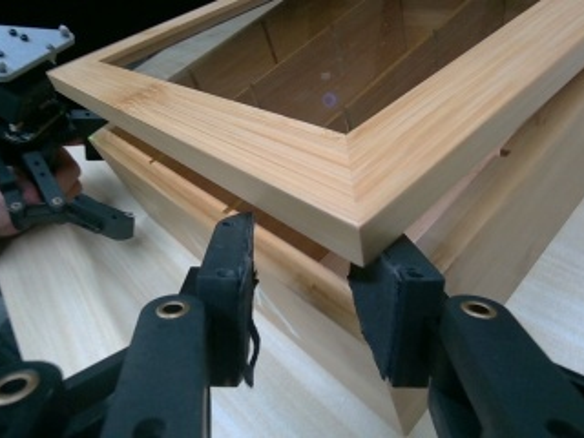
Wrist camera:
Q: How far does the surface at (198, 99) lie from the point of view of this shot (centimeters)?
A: 14.8 centimeters
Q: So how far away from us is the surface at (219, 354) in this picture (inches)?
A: 2.9 inches
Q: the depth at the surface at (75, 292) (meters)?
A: 0.263 meters
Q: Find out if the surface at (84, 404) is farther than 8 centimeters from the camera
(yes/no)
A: No
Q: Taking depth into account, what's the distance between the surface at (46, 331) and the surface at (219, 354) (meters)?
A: 0.229 meters
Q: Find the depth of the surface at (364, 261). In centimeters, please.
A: 7.6 centimeters
